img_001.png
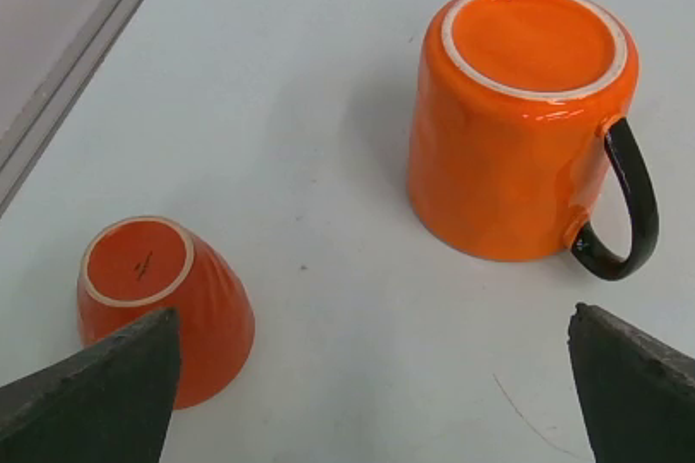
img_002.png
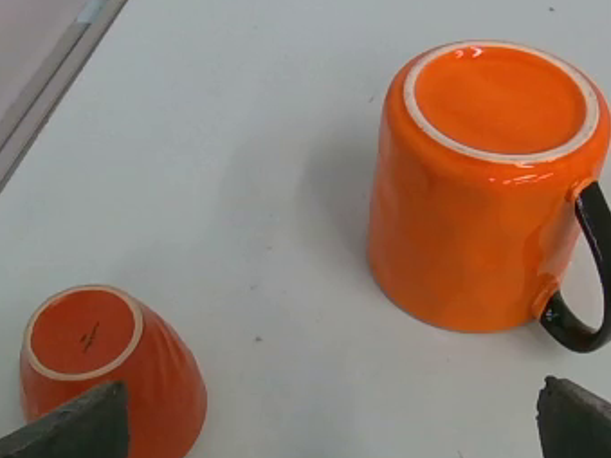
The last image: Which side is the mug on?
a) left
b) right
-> b) right
